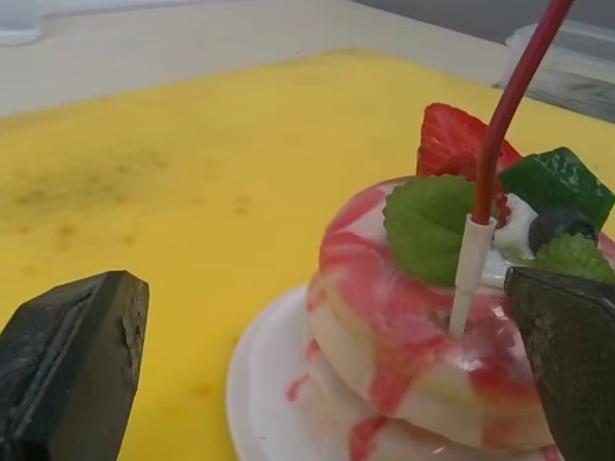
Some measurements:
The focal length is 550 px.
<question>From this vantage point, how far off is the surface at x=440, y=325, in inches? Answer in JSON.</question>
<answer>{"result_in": 4.5}</answer>
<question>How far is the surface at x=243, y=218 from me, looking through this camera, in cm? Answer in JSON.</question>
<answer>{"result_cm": 26.6}</answer>
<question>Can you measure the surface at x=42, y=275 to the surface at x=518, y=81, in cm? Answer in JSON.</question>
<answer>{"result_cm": 18.8}</answer>
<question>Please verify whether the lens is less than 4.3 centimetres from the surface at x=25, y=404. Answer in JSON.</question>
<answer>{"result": false}</answer>
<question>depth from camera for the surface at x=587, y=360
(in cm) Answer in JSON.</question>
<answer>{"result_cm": 7.8}</answer>
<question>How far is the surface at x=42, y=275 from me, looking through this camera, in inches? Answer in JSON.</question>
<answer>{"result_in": 8.3}</answer>
